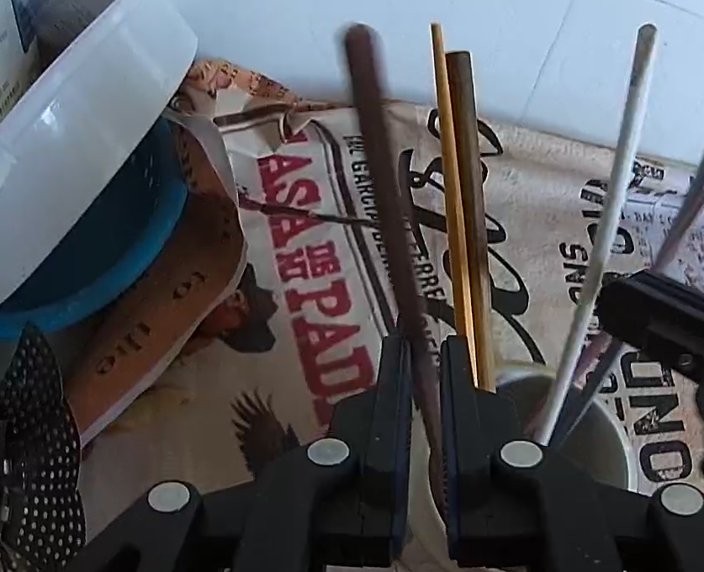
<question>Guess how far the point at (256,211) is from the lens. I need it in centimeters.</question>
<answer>33.4 centimeters</answer>
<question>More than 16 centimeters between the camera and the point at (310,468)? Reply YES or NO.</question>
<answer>NO</answer>
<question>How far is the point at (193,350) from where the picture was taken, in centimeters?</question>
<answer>27.7 centimeters</answer>
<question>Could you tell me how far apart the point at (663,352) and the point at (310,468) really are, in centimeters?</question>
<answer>10.0 centimeters</answer>
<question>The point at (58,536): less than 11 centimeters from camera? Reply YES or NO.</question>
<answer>NO</answer>
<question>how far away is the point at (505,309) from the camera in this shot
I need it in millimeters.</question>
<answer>313 millimeters</answer>
